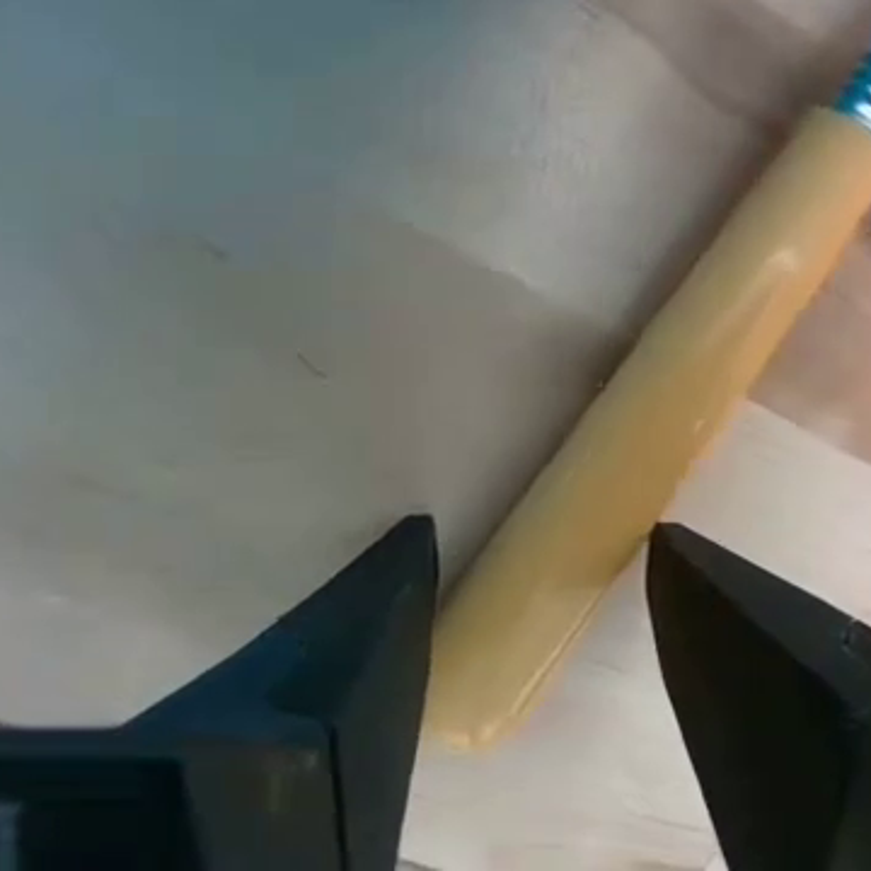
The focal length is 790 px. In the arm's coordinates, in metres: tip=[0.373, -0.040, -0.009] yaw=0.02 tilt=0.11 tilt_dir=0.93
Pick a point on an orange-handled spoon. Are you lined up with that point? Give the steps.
Orange-handled spoon: pixel (668, 412)
Where the gripper would land: (559, 561)
Error right in the picture: about 0.011 m
Error up in the picture: about 0.023 m
Picture right, in the arm's axes = (cos(yaw), sin(yaw)) = (cos(0.02), sin(0.02)) = (1.000, 0.020)
Picture up, in the arm's axes = (-sin(yaw), cos(yaw)) = (-0.020, 1.000)
Move = error right * picture right + error up * picture up = 0.011 * (1.000, 0.020) + 0.023 * (-0.020, 1.000) = (0.011, 0.023) m
Target = tip + move = (0.373, -0.040) + (0.011, 0.023) = (0.384, -0.017) m
Length of the move = sqrt(0.011^2 + 0.023^2) = 0.025 m
Lined up (within 0.02 m)? 0.025 >= 0.02, so no
